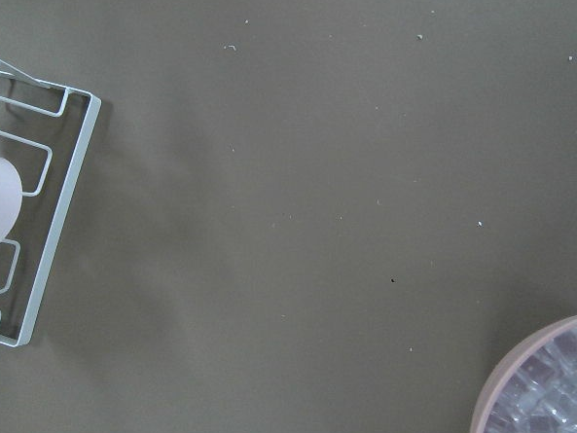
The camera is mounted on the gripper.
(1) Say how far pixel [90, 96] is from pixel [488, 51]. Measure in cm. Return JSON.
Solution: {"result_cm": 34.3}
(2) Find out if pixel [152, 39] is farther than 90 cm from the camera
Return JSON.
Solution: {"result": false}
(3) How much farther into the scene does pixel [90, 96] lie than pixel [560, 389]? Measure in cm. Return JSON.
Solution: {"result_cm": 13.8}
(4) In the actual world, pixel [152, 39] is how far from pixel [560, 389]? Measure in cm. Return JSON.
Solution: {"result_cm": 41.4}
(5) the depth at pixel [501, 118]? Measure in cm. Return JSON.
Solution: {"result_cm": 35.7}
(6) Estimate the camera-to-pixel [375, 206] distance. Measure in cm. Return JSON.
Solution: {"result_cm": 36.5}
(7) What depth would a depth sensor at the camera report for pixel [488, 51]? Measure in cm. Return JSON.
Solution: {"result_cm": 36.3}
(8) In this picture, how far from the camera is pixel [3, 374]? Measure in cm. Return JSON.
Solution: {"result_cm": 39.9}
